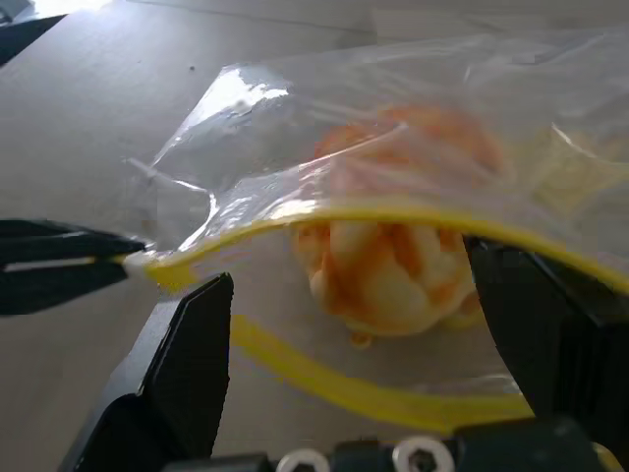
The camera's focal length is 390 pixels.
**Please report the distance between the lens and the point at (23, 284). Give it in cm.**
12.5 centimeters

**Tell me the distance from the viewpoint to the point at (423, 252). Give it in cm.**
11.9 centimeters

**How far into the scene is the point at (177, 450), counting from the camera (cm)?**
6.6 centimeters

